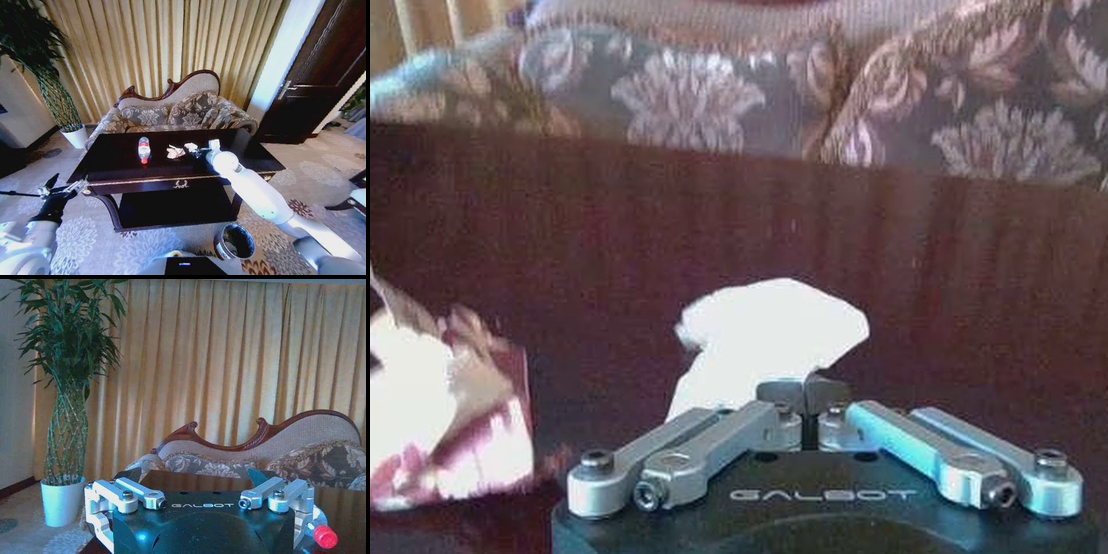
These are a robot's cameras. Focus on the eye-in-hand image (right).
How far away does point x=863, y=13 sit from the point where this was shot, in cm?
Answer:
about 143.7 centimetres
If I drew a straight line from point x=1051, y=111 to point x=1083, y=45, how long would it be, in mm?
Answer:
about 125 millimetres
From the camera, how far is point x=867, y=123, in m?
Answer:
about 1.296 metres
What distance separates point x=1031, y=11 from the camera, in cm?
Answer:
about 117.2 centimetres
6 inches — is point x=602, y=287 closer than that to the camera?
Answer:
no
